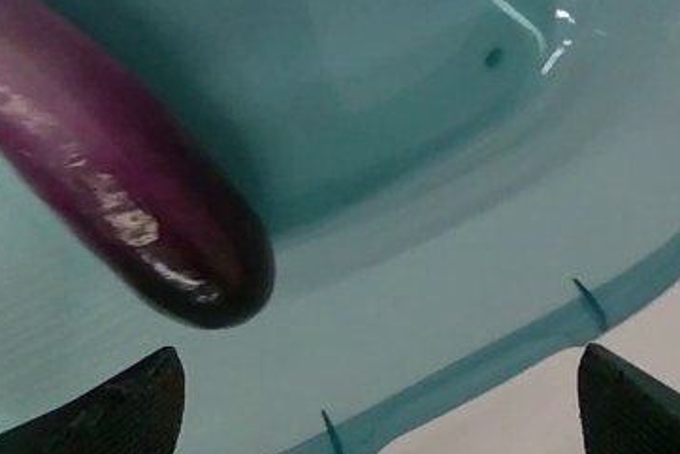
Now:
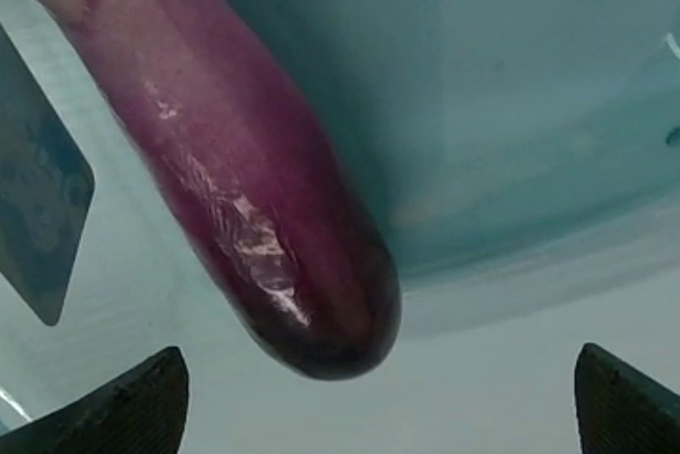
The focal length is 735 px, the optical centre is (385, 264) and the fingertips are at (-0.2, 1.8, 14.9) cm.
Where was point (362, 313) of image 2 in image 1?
[234, 261]
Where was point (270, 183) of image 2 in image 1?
[109, 147]
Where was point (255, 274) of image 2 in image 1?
[124, 237]
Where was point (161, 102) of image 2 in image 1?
out of view
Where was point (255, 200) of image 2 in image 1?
[100, 165]
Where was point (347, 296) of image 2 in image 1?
[217, 247]
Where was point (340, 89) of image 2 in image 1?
[171, 64]
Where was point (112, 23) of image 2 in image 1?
out of view
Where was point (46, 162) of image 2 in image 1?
out of view
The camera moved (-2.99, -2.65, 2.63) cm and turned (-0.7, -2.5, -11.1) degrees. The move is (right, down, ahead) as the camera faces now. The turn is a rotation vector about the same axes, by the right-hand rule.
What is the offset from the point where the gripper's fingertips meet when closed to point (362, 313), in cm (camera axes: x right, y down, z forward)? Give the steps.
Match in image 1: (234, 261)
Lens distortion: small
Corrected for the turn = (234, 261) rotated by (0.7, 2.5, 11.1) degrees = (271, 226)
Disparity in x = 271 - 362 = -91 px
Pixels from centre = 271 - 385 = -114 px
Depth = (focal length · move right - pixels from centre · move ahead) / disparity = (735 · (-2.99) - (-114) · 2.63) / (-91) = (-2197.65 - (-299.82)) / (-91) = -1897.83 / (-91) = 20.9 cm
Right of the camera = (x - centre x) · depth / focal length = (362 - 385) · 20.9 / 735 = -0.7 cm
Down from the camera = (y - centre y) · depth / focal length = (313 - 264) · 20.9 / 735 = 1.4 cm
From the fingertips = (right, down, depth) - fingertips = (-0.7, 1.4, 20.9) - (-0.2, 1.8, 14.9) = (-0.5, -0.4, 6.0) cm
Between the fingers? no
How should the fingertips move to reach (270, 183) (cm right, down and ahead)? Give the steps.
Match in image 1: (109, 147)
Lens distortion: small
Corrected for the turn = (109, 147) rotated by (0.7, 2.5, 11.1) degrees = (172, 92)
Disparity in x = 172 - 270 = -98 px
Pixels from centre = 172 - 385 = -213 px
Depth = (focal length · move right - pixels from centre · move ahead) / disparity = (735 · (-2.99) - (-213) · 2.63) / (-98) = (-2197.65 - (-560.19)) / (-98) = -1637.46 / (-98) = 16.7 cm
Right of the camera = (x - centre x) · depth / focal length = (270 - 385) · 16.7 / 735 = -2.6 cm
Down from the camera = (y - centre y) · depth / focal length = (183 - 264) · 16.7 / 735 = -1.8 cm
From the fingertips = (right, down, depth) - fingertips = (-2.6, -1.8, 16.7) - (-0.2, 1.8, 14.9) = (-2.4, -3.6, 1.8) cm
Between the fingers? no
